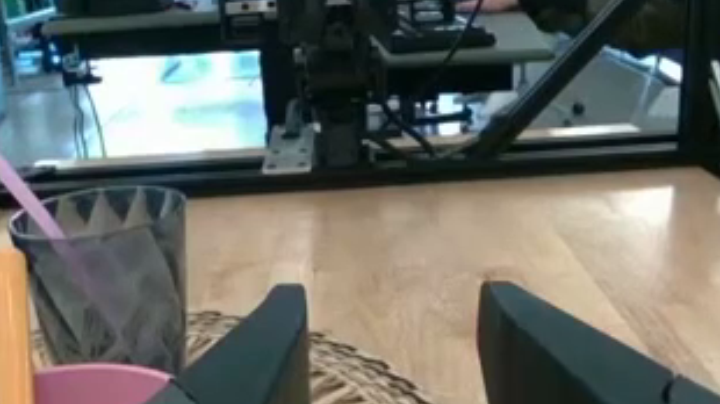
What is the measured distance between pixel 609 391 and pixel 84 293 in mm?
324

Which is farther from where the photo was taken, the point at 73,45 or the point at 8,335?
the point at 73,45

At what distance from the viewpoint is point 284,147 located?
32.49 inches

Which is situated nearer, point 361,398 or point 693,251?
point 361,398

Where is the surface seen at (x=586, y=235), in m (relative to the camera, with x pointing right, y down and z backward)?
(0.182, 0.027, -0.618)

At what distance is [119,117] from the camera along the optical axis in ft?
13.16

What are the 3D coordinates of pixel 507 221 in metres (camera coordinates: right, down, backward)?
(0.126, 0.017, -0.658)

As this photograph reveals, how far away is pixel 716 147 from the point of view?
0.76 metres

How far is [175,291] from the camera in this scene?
1.268ft

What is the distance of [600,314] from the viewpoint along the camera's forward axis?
1.639ft

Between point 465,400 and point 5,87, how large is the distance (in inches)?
207.71

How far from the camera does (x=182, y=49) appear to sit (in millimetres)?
1144

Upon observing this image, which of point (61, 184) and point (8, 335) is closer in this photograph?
point (8, 335)

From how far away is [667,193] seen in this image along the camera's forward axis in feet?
2.29

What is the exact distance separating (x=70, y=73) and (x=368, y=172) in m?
0.69

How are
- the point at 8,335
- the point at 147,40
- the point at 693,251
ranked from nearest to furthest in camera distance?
the point at 8,335 < the point at 693,251 < the point at 147,40

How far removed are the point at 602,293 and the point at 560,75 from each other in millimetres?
262

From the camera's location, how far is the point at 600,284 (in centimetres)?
53.8

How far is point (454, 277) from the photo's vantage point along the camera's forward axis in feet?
1.84

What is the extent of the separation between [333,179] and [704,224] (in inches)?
13.28

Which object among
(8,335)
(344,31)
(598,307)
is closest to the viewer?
(8,335)

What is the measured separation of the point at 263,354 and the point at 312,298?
460 millimetres

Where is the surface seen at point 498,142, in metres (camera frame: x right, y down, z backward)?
(0.136, -0.059, -0.752)
